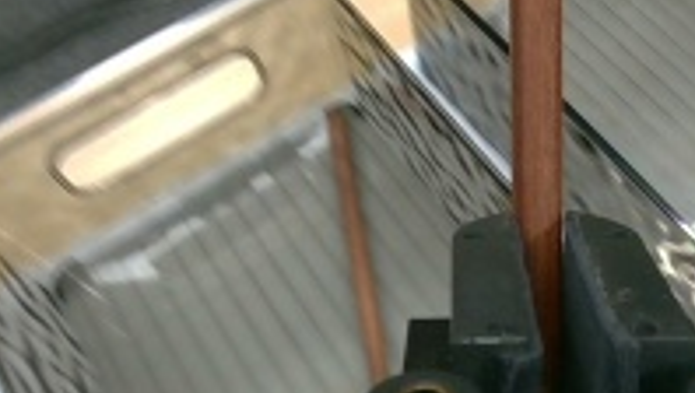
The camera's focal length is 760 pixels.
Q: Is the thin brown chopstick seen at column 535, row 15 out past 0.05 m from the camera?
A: Yes
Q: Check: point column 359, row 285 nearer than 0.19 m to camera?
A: No
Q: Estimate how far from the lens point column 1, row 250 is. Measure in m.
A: 0.303 m
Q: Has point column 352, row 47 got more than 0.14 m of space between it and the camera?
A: Yes
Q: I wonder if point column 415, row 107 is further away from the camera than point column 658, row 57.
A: No
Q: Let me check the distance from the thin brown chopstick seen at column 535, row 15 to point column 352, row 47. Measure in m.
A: 0.216 m
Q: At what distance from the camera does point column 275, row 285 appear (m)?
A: 0.315 m
